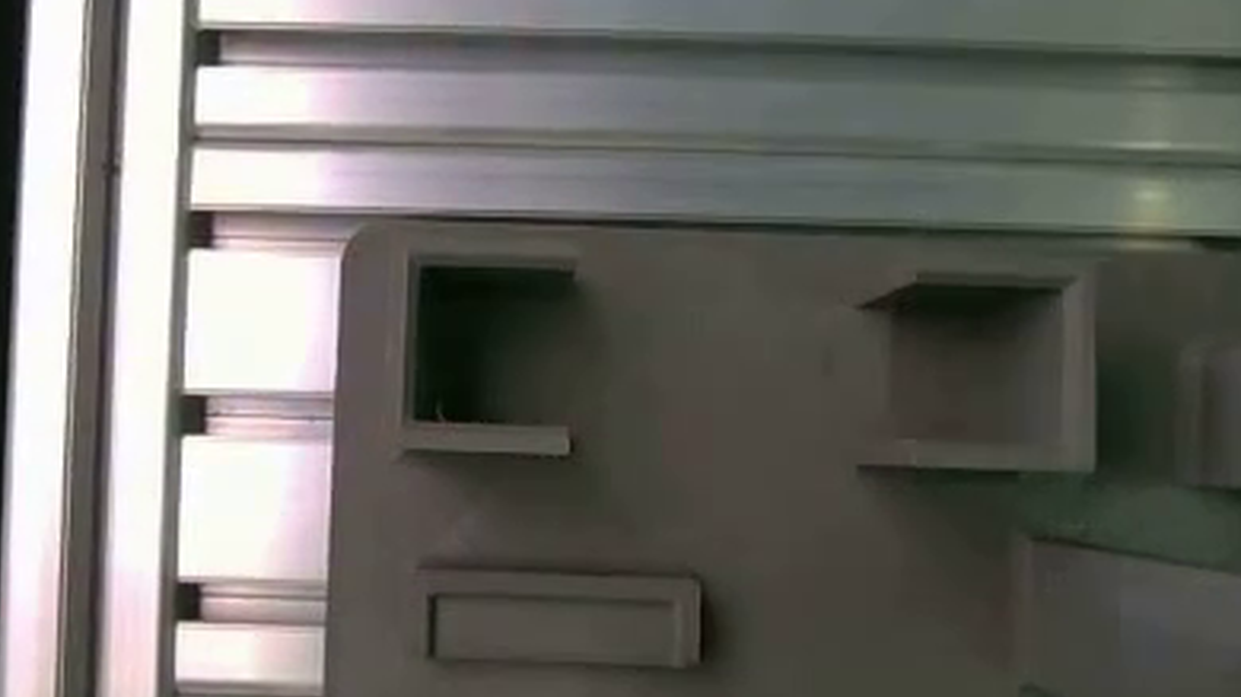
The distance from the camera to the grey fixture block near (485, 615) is 251 millimetres.
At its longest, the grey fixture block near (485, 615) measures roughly 54 millimetres.
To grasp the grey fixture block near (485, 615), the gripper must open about 18 millimetres.
